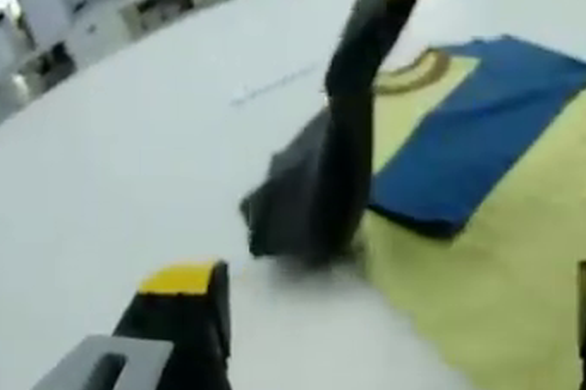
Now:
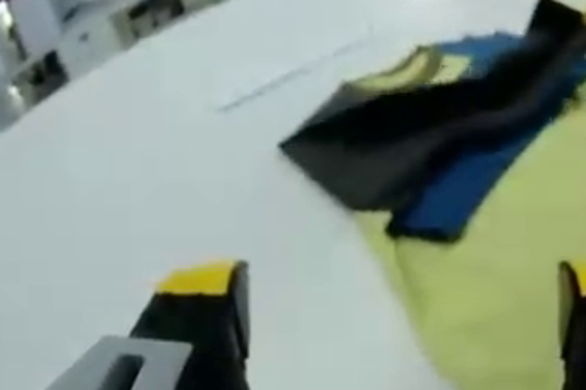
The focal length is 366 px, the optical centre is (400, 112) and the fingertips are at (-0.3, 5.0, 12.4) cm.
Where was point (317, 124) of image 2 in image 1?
[325, 121]
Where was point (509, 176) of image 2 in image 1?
[512, 175]
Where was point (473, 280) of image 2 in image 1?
[475, 278]
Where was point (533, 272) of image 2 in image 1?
[534, 270]
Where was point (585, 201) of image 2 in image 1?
out of view
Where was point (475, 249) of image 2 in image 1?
[477, 247]
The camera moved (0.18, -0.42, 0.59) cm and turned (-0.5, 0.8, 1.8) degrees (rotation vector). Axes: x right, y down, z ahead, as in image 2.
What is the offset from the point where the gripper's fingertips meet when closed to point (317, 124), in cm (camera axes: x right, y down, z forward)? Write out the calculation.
Match in image 1: (325, 121)
Lens distortion: small
With the camera's turn undone = (325, 121) rotated by (0.5, -0.8, -1.8) degrees = (320, 120)
Parallax in y = 120 - 124 = -4 px, too small to triangulate
Depth by eye ~ 35.7 cm
Right of the camera = (x - centre x) * depth / focal length = (317 - 400) * 35.7 / 366 = -8.1 cm
Down from the camera = (y - centre y) * depth / focal length = (124 - 112) * 35.7 / 366 = 1.2 cm
Offset = (right, down, depth) - fingertips = (-8.1, 1.2, 35.7) - (-0.3, 5.0, 12.4) = (-7.8, -3.8, 23.3) cm
Between the fingers? no
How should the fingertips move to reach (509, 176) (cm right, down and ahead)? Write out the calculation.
Match in image 1: (512, 175)
Lens distortion: small
With the camera's turn undone = (512, 175) rotated by (0.5, -0.8, -1.8) degrees = (508, 168)
Parallax in y = 168 - 176 = -8 px, too small to triangulate
Depth by eye ~ 28.1 cm
Right of the camera ~ 8.8 cm
Down from the camera ~ 5.1 cm
Offset = (right, down, depth) - fingertips = (8.8, 5.1, 28.1) - (-0.3, 5.0, 12.4) = (9.1, 0.1, 15.7) cm
Between the fingers? no
